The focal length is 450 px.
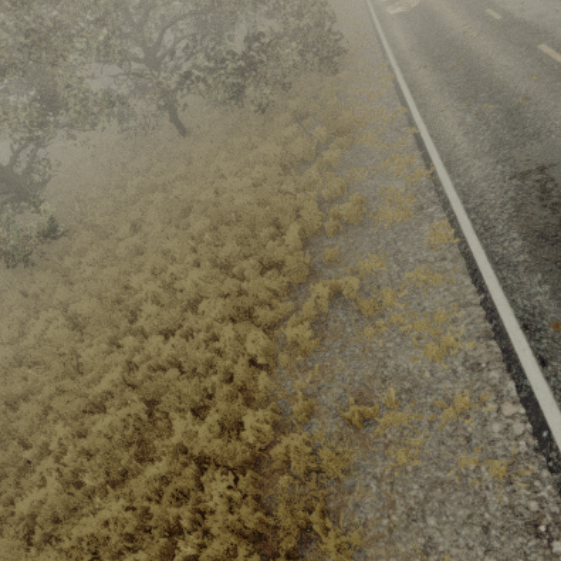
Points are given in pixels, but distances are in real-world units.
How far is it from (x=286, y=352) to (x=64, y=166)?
21463 millimetres

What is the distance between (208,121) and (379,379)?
1642 centimetres

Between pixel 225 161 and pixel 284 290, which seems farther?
pixel 225 161

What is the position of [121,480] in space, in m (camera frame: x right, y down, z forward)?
(-2.60, 3.24, 7.66)

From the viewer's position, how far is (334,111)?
1417 cm

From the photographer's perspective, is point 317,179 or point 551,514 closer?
point 551,514

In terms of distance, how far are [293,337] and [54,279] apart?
31.2 ft

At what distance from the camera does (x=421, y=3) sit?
20045 millimetres

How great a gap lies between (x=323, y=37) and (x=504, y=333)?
14.7 metres

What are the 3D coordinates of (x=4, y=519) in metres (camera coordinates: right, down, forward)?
(-4.48, 3.84, 7.66)

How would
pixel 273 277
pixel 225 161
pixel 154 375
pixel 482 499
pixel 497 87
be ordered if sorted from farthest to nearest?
pixel 225 161, pixel 497 87, pixel 273 277, pixel 154 375, pixel 482 499

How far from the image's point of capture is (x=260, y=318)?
8.71m

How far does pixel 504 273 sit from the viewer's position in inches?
279

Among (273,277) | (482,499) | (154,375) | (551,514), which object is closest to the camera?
(551,514)

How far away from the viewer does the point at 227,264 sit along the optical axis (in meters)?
11.1

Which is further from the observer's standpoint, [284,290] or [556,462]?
[284,290]

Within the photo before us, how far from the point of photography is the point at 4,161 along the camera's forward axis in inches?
1283

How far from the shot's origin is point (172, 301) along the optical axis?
10.3m

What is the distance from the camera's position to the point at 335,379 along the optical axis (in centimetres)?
715

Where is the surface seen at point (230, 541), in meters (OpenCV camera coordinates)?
(-0.61, 3.14, 5.75)

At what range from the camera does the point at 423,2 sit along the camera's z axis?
2001 cm

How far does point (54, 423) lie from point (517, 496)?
26.6 ft

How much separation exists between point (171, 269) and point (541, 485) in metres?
8.39
